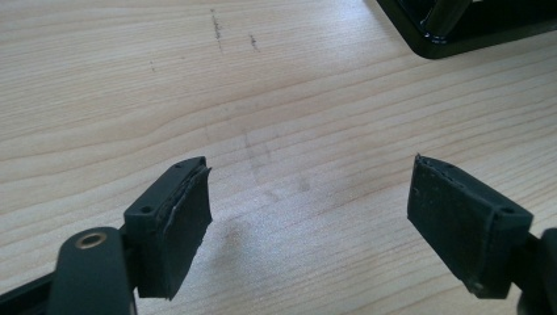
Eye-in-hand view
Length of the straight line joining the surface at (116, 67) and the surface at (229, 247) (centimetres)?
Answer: 12.7 cm.
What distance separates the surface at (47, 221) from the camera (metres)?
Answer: 0.127 m.
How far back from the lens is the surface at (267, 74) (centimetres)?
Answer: 16.8 cm.
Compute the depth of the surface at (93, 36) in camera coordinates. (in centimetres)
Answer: 18.0 cm.
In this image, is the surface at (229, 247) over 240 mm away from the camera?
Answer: No.
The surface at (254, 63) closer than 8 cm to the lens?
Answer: No.
